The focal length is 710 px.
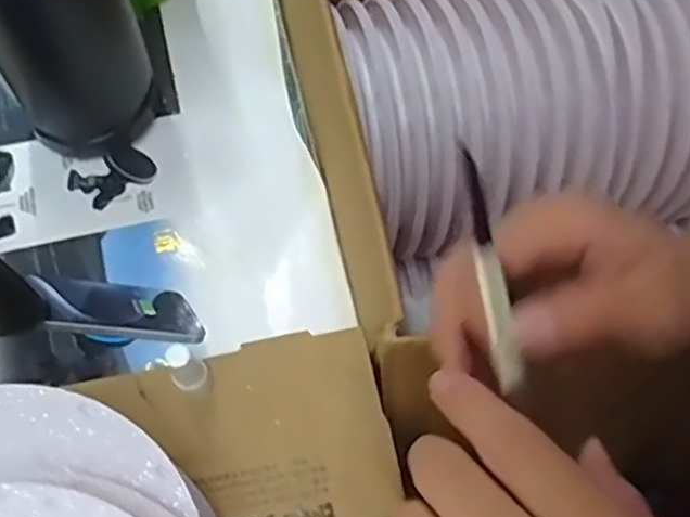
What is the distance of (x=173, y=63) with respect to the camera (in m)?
0.508

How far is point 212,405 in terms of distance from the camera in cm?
40.5

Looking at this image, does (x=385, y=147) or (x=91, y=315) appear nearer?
(x=91, y=315)

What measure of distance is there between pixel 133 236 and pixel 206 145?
3.10 inches

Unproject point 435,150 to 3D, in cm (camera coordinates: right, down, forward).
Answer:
(6.2, -7.2, 50.4)

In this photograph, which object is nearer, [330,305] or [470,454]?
[470,454]

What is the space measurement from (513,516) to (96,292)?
0.306m

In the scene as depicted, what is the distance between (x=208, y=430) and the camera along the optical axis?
39.8 cm

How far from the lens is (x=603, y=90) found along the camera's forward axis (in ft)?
1.728

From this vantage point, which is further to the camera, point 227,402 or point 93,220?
point 93,220

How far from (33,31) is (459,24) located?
28.5cm

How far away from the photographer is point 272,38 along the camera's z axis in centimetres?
51.5

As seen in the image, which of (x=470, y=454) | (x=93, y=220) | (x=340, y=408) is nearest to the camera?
(x=470, y=454)

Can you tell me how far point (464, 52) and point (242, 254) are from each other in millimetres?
215

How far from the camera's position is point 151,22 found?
1.704 ft

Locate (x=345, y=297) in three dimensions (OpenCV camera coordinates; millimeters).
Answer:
(0, 26, 439)

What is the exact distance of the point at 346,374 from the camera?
41.2 cm

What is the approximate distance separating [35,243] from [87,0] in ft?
0.481

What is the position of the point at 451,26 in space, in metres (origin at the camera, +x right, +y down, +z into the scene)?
(0.074, -0.159, 0.527)

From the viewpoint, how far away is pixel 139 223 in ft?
1.484

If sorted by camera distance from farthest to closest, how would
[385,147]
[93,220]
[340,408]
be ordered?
[385,147] > [93,220] > [340,408]

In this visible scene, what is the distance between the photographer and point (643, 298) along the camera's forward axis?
271mm

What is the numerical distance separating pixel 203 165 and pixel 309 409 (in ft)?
0.578
